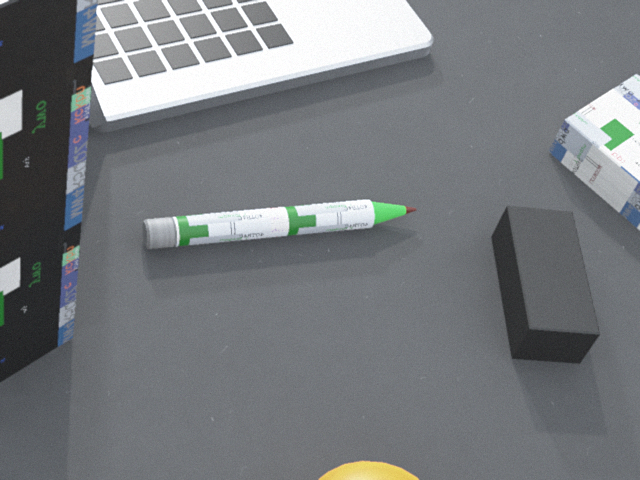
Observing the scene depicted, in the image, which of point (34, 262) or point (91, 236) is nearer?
point (34, 262)

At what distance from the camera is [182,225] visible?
0.566 m

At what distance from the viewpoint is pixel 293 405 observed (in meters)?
0.534

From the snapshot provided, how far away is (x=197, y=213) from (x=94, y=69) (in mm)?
98

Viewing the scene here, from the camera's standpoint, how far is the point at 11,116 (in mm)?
390

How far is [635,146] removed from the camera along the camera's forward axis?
0.643 m

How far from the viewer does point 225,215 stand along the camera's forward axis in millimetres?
575

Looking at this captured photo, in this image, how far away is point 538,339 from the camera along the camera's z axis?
1.838 feet

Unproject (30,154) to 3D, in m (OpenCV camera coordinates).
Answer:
(-0.099, -0.029, 0.412)

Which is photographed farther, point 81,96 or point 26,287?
point 26,287

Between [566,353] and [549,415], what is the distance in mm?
32

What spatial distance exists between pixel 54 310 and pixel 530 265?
22.5 cm

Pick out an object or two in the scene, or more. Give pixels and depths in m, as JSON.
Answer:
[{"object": "marker", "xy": [266, 223], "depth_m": 0.578}]

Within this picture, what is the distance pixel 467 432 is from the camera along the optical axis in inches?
21.38

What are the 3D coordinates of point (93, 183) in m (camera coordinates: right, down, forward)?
(-0.111, -0.028, 0.588)

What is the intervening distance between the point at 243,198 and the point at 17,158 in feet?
0.670

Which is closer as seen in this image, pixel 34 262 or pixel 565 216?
pixel 34 262

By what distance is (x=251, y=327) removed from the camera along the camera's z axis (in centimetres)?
55.5
